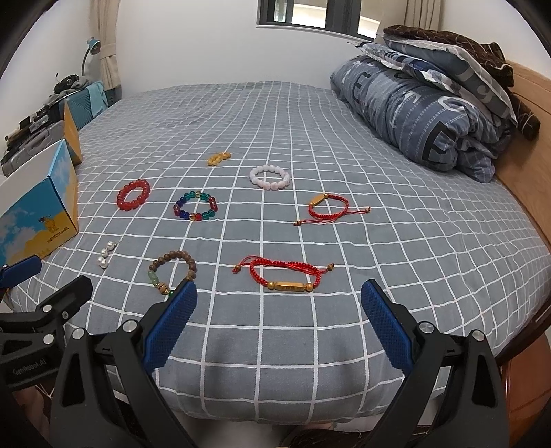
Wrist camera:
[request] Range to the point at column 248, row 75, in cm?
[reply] 100.1cm
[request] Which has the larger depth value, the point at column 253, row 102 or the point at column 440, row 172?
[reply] The point at column 253, row 102
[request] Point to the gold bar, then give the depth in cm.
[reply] column 290, row 286, 20.3cm
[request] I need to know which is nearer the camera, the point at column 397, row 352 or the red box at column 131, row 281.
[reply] I don't see any red box in this image.
